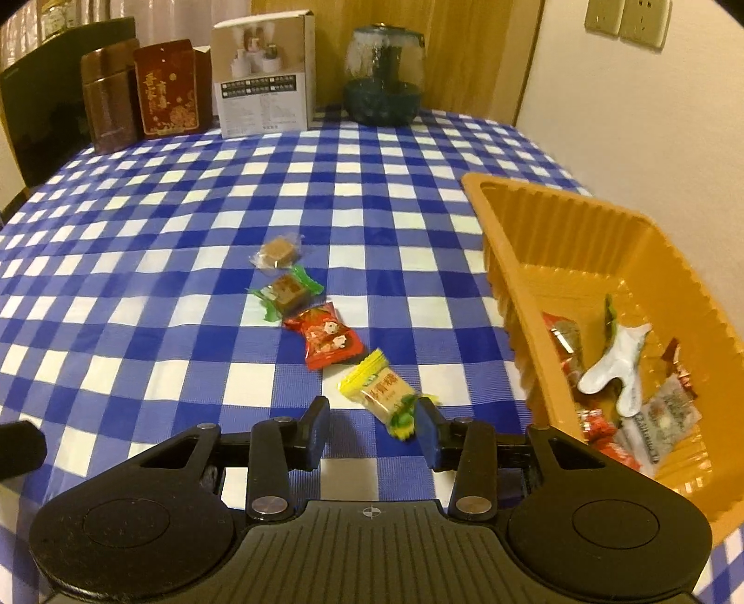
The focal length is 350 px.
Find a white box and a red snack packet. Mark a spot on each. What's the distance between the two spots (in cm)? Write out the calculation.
White box: at (262, 55), depth ≈ 35.1 cm
Red snack packet: at (331, 343), depth ≈ 19.1 cm
Difference in the image plane ≈ 39.2 cm
Depth difference = 35.1 - 19.1 = 16.0 cm
Straight-line distance = sqrt(difference in the image plane^2 + depth difference^2) = sqrt(39.2^2 + 16.0^2) = 42.3 cm
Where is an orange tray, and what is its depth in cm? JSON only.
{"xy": [556, 250], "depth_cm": 26.8}
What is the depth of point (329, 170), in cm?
36.7
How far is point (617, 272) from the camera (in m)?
0.277
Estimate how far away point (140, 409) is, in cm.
16.7
